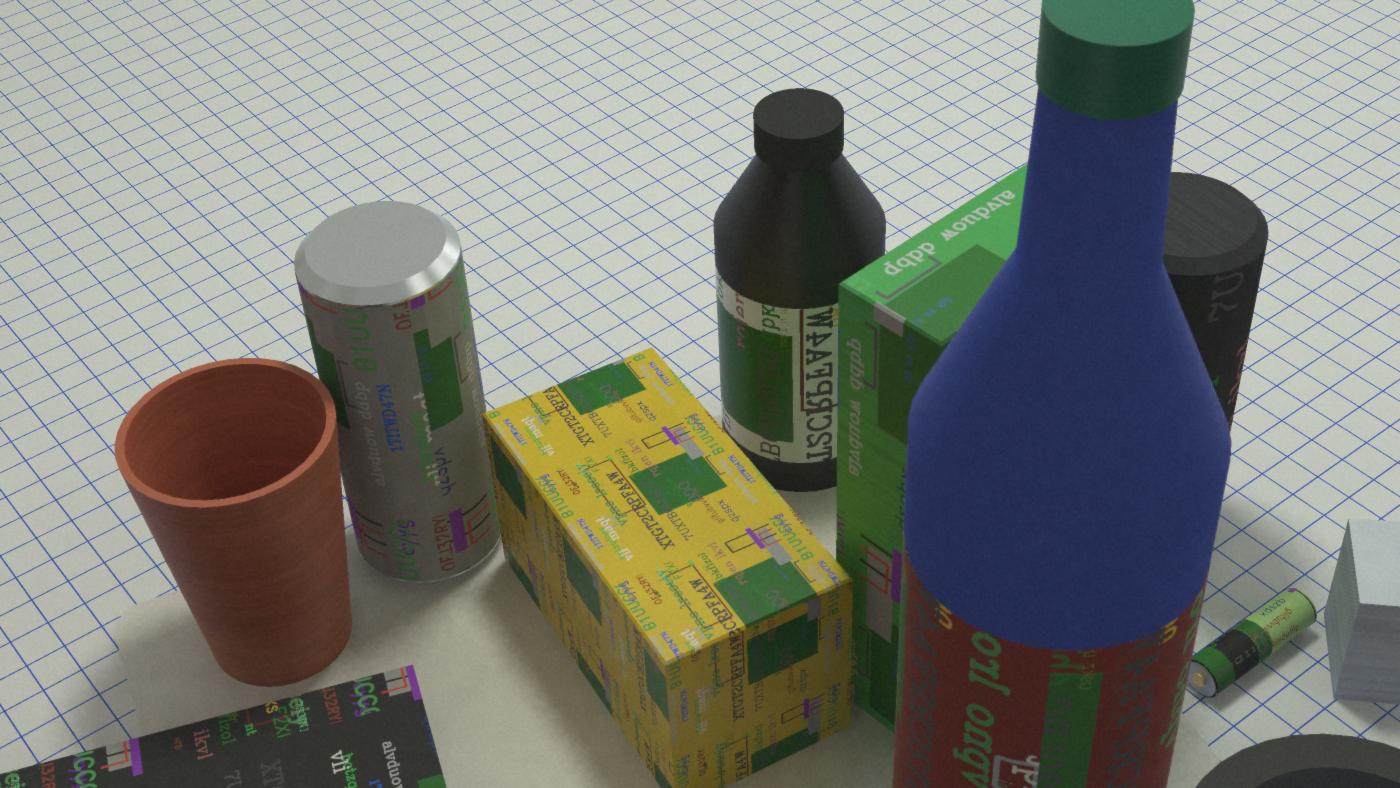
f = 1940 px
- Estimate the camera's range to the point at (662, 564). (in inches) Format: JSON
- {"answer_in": 23.3}
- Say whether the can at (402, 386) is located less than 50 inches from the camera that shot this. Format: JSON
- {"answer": true}
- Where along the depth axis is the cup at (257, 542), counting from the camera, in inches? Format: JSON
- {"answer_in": 23.6}
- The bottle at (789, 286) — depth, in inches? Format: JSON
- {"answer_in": 25.6}
